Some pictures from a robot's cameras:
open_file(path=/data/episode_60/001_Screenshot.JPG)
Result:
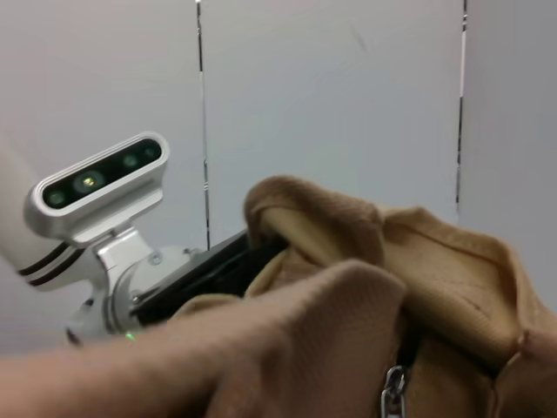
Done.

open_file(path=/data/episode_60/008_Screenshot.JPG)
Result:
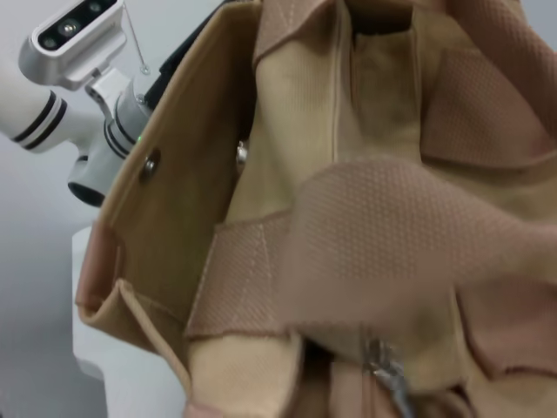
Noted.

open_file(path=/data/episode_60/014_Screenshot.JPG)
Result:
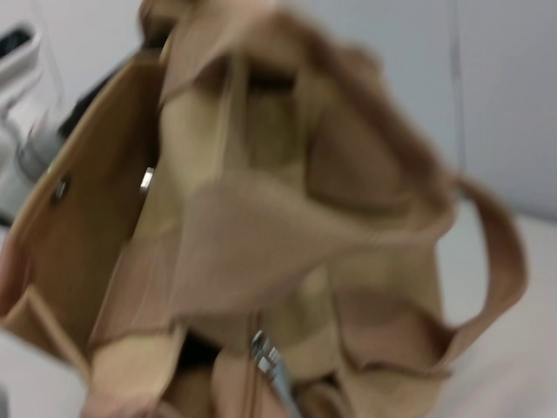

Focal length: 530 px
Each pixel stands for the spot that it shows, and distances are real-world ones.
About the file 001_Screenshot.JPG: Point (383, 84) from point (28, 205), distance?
612 mm

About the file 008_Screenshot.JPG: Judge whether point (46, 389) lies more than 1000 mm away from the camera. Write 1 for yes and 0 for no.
0

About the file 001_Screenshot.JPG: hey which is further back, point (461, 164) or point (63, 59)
Point (461, 164)

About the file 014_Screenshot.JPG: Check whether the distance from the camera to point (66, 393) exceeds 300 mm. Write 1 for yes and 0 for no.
1

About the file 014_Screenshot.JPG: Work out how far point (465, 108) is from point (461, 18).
116 mm

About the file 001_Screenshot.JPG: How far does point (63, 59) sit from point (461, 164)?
598 mm

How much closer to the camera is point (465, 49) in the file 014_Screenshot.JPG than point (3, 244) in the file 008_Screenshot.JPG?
109 mm

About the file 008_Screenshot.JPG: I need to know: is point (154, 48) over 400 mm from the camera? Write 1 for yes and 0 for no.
1

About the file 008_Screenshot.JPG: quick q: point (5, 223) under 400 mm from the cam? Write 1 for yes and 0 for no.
0

